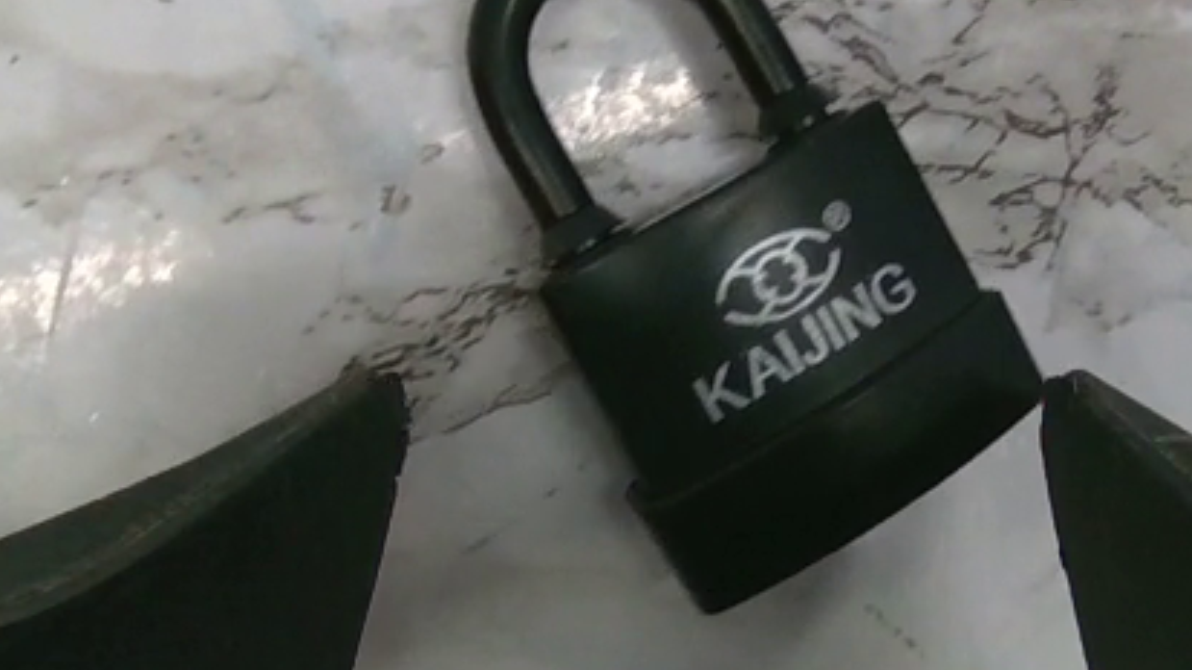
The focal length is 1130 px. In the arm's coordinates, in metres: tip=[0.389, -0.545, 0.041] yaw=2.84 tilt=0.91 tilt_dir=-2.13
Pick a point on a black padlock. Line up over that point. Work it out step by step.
Black padlock: at (795, 353)
Where the gripper would land: (718, 401)
Gap right in the picture ~ 0.007 m
Gap up in the picture ~ 0.006 m
Picture right, in the arm's axes = (cos(yaw), sin(yaw)) = (cos(2.84), sin(2.84)) = (-0.955, 0.297)
Picture up, in the arm's axes = (-sin(yaw), cos(yaw)) = (-0.297, -0.955)
Move = gap right * picture right + gap up * picture up = 0.007 * (-0.955, 0.297) + 0.006 * (-0.297, -0.955) = (-0.008, -0.004) m
New position = tip + move = (0.389, -0.545) + (-0.008, -0.004) = (0.381, -0.549) m
Length of the move = sqrt((-0.008)**2 + (-0.004)**2) = 0.009 m
Lined up before the move (within 0.02 m)? 0.009 < 0.02, so yes
